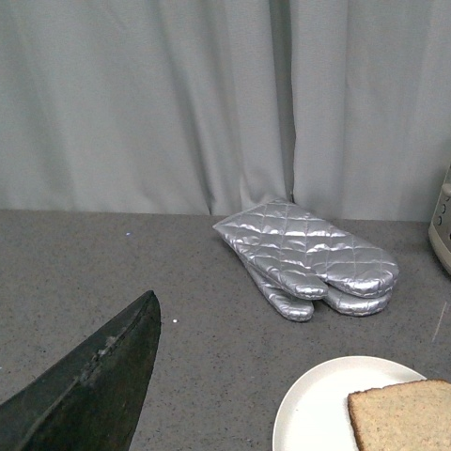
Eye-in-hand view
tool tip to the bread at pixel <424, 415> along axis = 14.2 centimetres
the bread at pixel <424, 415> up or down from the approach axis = down
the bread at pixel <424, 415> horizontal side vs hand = right
